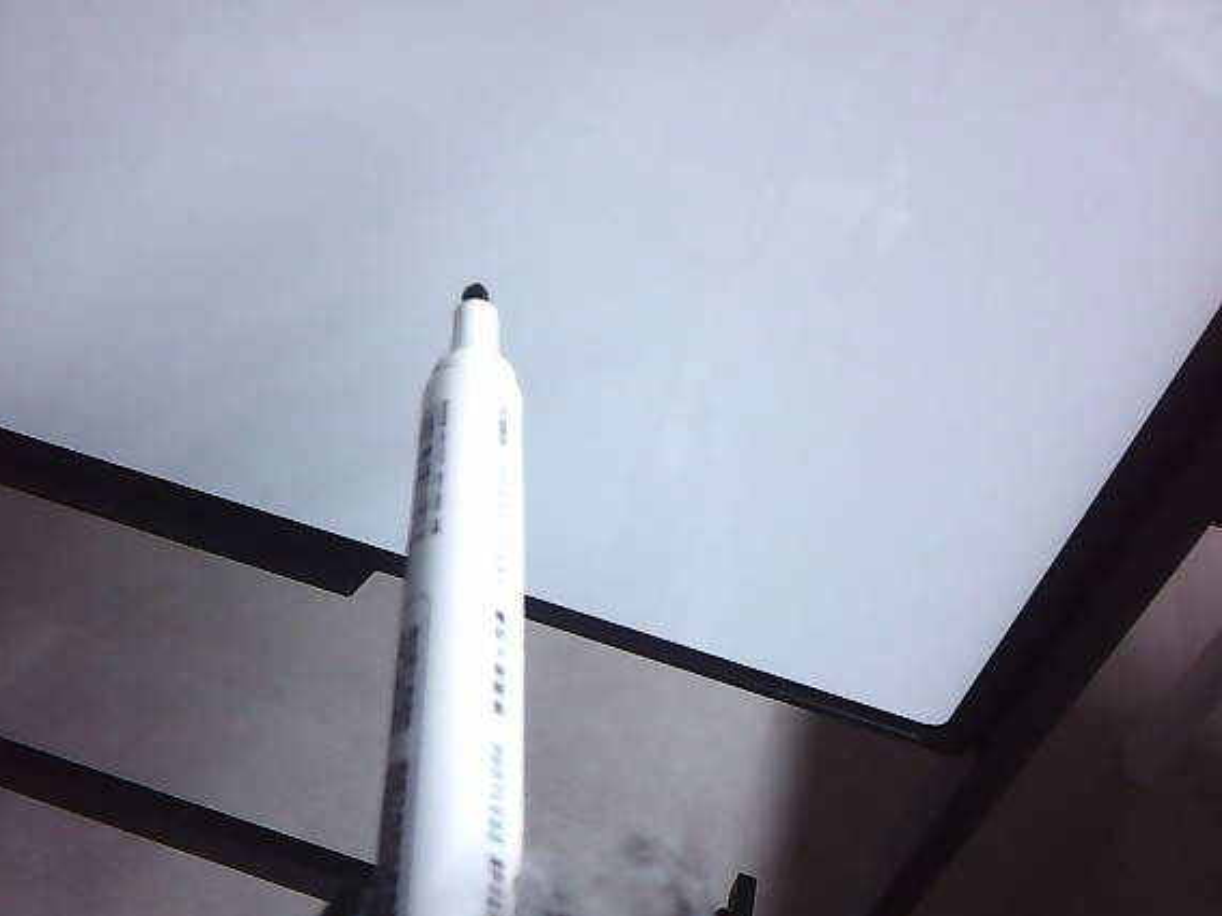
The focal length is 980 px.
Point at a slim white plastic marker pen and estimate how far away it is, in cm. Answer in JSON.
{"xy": [453, 785], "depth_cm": 9.7}
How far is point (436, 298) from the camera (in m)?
0.43
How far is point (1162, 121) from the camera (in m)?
0.32
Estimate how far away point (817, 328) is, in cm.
39.1
